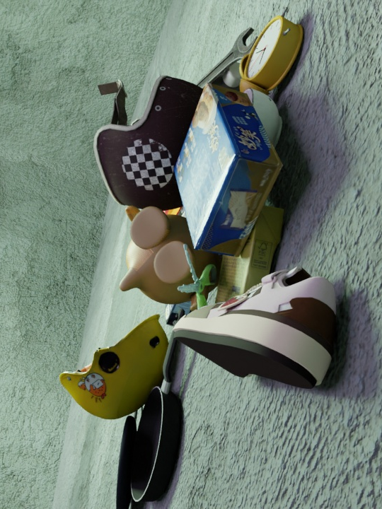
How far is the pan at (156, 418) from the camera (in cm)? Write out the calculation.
Endpoints: (173, 333), (145, 502)
Real size ≈ 31.1 cm
Apparent size = √((173 - 145)² + (502 - 333)²) = 171 px
Focal length ≈ 650 px
Depth = focal length · real size / apparent size = 650 · 31.1 / 171 = 118.2 cm
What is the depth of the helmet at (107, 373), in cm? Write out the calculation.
Endpoints: (72, 399), (167, 337)
Real size ≈ 22.7 cm
Apparent size = √((167 - 72)² + (399 - 337)²) = 113 px
Depth = focal length · real size / apparent size = 650 · 22.7 / 113 = 130.6 cm
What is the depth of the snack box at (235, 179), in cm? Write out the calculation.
Endpoints: (250, 100), (195, 249)
Real size ≈ 22.2 cm
Apparent size = √((250 - 195)² + (249 - 100)²) = 159 px
Depth = focal length · real size / apparent size = 650 · 22.2 / 159 = 90.8 cm
